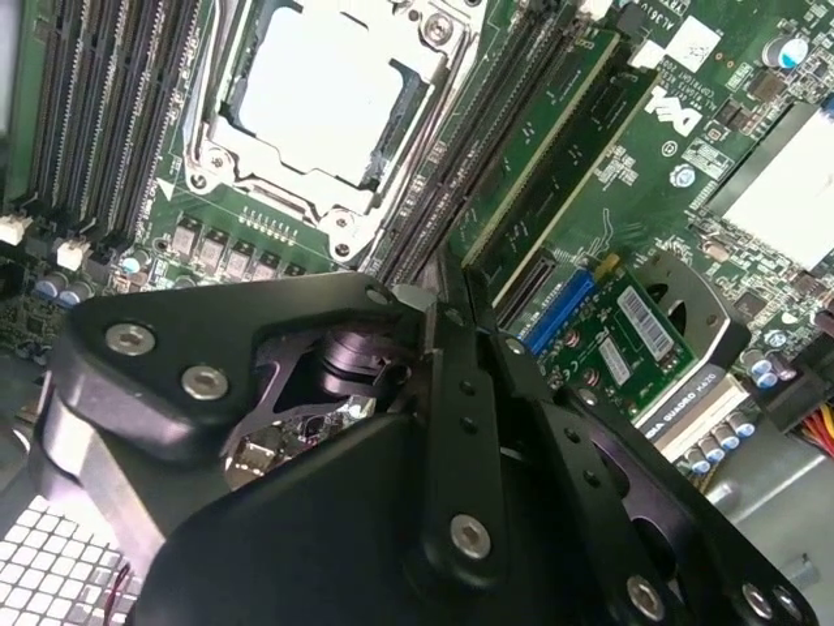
the small white sticker span across: 1.2 centimeters
the processor socket range from camera: 16.0 centimeters
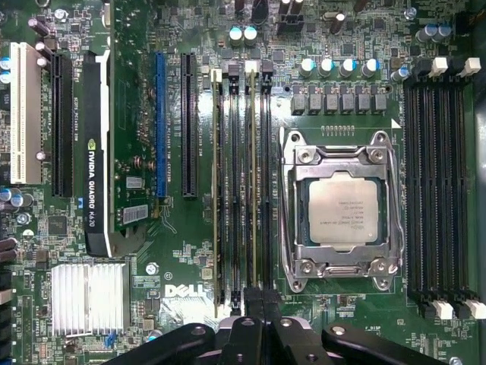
the processor chip span across: 4.4 centimeters
the motherboard range from camera: 19.3 centimeters
